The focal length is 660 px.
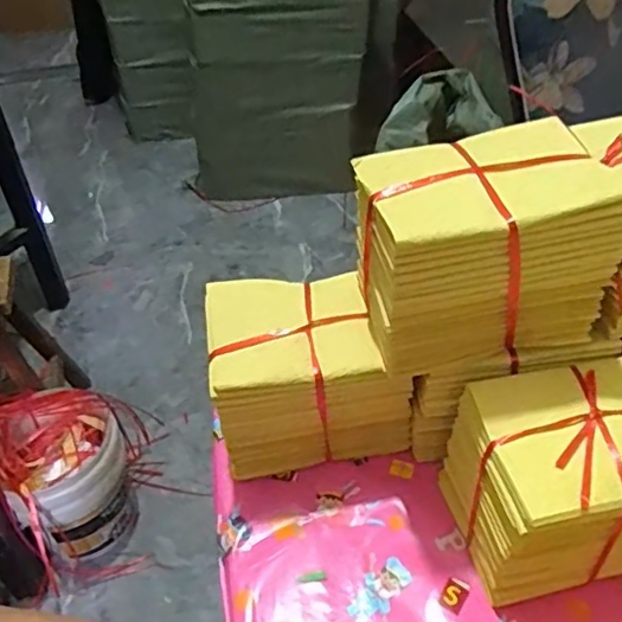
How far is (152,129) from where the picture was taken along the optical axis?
7.917ft

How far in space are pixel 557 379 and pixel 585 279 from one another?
0.258 feet

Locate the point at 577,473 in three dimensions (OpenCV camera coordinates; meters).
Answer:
(0.178, 0.108, 0.439)

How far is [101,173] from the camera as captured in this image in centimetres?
242.0

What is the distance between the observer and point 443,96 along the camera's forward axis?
1625 millimetres

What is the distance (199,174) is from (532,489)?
1986 mm

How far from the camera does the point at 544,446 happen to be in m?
0.460

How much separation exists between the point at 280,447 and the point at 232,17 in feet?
5.065

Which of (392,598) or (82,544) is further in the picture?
(82,544)

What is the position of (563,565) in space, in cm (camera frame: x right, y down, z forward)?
(18.6, 18.7, 48.4)

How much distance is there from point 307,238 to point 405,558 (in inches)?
56.96

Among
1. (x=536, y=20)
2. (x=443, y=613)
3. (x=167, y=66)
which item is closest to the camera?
(x=443, y=613)

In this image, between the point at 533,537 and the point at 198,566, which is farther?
the point at 198,566

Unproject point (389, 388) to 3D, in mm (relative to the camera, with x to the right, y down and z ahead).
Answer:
(64, 62, 538)

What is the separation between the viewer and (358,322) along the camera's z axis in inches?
21.73

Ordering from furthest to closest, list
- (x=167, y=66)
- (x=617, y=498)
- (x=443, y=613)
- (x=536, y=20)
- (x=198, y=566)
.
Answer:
(x=167, y=66), (x=198, y=566), (x=536, y=20), (x=443, y=613), (x=617, y=498)

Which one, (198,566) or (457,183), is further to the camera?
(198,566)

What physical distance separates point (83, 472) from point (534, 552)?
0.949m

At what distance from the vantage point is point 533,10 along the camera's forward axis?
40.94 inches

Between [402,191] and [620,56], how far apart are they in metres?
0.818

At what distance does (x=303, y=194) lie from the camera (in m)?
2.146

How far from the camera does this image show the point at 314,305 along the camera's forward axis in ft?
1.846

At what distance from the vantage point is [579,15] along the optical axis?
3.395 feet
